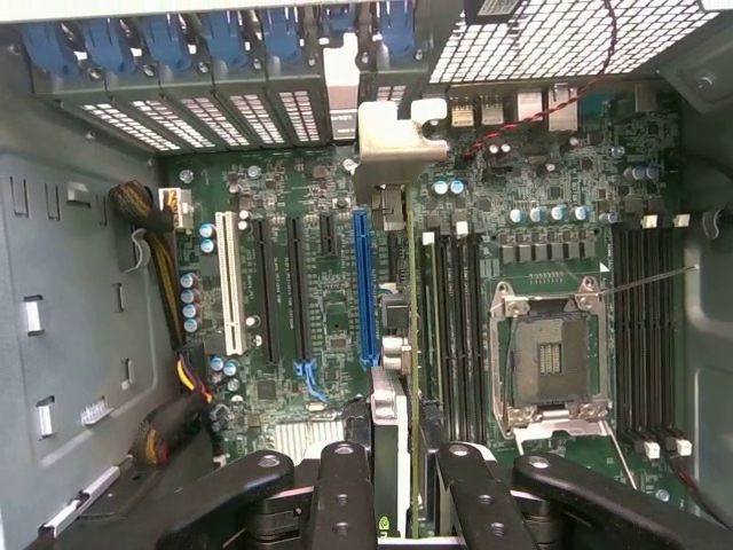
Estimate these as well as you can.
If you stretched a string from the surface at [168, 394] straight to the surface at [31, 422], how long would it be in mm? Digits only. Answer: 114
If you stretched a string from the surface at [598, 320] straight to the surface at [46, 110], how long would it be in mm? Digits only. Answer: 312
If you stretched a string from the surface at [203, 279] straight to the surface at [481, 203], how long would it be in mm? Digits only. Answer: 179
